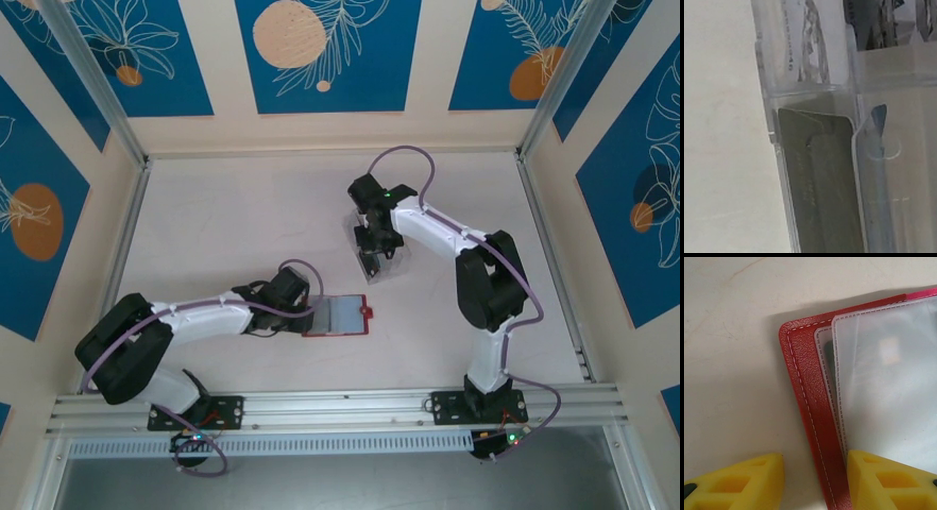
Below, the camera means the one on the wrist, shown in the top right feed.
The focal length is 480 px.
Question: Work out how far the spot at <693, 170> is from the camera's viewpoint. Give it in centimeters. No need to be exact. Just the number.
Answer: 16

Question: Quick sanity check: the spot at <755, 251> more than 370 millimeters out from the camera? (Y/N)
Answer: N

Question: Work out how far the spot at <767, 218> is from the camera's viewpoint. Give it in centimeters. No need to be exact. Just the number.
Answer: 16

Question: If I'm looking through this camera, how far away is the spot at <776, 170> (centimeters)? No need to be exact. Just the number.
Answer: 16

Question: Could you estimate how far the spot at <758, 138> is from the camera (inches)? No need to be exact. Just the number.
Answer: 6

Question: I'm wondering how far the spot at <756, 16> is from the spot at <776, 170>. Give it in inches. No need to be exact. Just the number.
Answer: 2

